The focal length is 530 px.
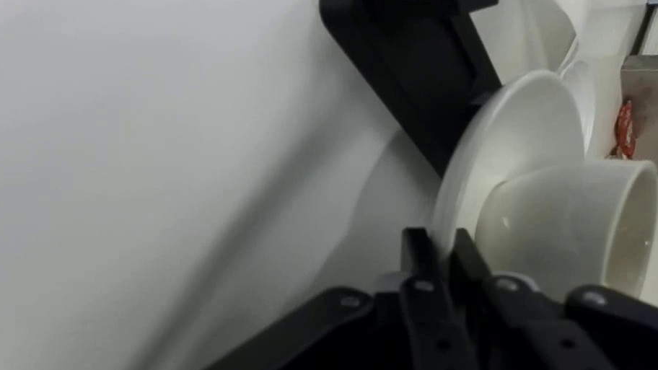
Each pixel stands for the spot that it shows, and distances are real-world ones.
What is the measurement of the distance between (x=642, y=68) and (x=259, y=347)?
0.603m

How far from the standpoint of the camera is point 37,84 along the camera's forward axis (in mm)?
125

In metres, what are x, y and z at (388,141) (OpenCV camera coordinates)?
(0.026, -0.019, 0.234)

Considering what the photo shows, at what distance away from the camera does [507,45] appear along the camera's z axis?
13.03 inches

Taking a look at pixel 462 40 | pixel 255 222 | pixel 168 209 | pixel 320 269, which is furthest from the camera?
pixel 462 40

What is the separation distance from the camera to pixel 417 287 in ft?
0.414

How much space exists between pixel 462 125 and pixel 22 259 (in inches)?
7.75

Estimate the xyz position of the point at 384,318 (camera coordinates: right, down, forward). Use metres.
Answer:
(0.013, 0.031, 0.123)

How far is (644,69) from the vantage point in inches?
22.30

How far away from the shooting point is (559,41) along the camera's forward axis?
1.278ft

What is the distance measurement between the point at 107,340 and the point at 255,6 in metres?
0.109

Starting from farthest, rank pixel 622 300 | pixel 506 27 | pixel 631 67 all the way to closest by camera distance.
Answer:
pixel 631 67 → pixel 506 27 → pixel 622 300

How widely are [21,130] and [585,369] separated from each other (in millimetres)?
128

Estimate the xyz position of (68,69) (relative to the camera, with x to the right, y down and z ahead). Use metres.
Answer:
(-0.063, -0.028, 0.130)

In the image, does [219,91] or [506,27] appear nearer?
[219,91]

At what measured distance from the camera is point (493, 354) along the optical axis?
0.123 meters

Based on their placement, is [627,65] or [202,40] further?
[627,65]

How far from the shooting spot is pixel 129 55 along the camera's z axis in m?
0.141

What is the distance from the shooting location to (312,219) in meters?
0.204

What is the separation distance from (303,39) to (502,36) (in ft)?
0.598

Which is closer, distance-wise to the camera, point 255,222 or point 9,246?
point 9,246

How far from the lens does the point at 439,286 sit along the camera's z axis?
12.7 cm

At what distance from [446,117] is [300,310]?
15.5 centimetres
